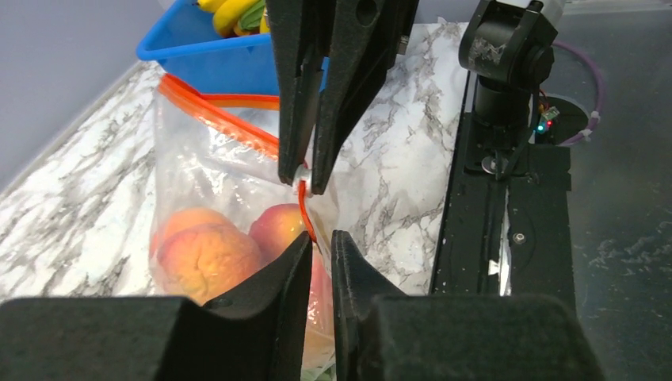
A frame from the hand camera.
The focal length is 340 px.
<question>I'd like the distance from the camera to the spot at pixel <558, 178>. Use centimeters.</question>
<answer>Looks like 38.0 cm.</answer>
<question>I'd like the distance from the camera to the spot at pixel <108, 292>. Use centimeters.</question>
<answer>Looks like 41.4 cm.</answer>
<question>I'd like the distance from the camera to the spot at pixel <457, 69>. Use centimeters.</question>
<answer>Looks like 53.6 cm.</answer>
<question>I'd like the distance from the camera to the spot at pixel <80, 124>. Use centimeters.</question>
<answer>Looks like 67.6 cm.</answer>
